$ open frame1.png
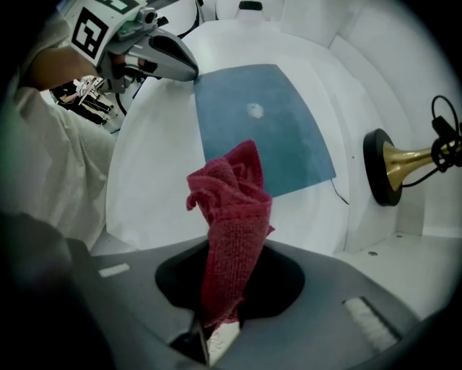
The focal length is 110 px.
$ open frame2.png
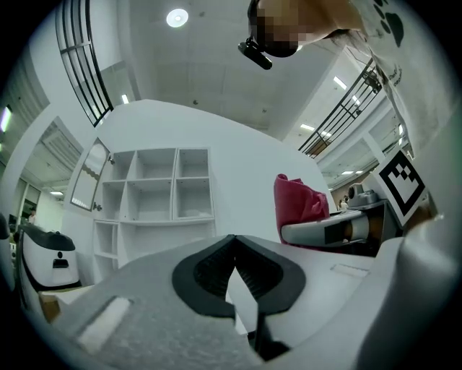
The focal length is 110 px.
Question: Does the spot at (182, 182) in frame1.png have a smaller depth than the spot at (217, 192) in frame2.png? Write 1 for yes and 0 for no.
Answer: 1

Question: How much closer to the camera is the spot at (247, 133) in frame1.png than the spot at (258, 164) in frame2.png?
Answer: 1200 mm

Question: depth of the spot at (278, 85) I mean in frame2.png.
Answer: 3292 mm

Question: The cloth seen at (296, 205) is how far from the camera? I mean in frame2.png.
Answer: 125 mm

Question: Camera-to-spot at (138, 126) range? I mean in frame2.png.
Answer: 1261 mm

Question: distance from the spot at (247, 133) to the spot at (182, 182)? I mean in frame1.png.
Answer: 92 mm

